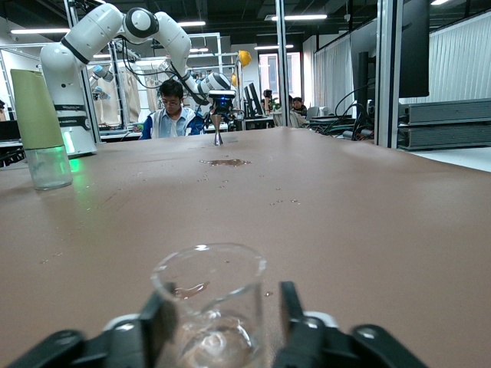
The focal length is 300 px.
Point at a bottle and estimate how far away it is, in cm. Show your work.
Position in the image: (48, 164)
Opposite edges: (25, 70), (54, 187)
Span in the image = √((54 - 25)² + (187 - 70)²) = 121 px
Physical span ≈ 22.8 cm
Distance from the camera = focal length × physical span / span in the image = 300 × 22.8 / 121 = 56.5 cm
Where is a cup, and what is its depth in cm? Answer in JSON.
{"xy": [209, 281], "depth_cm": 23.7}
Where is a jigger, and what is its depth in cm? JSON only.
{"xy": [215, 118], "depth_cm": 109.3}
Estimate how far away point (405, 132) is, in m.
0.790
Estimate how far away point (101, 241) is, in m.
0.324
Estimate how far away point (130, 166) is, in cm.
80.3
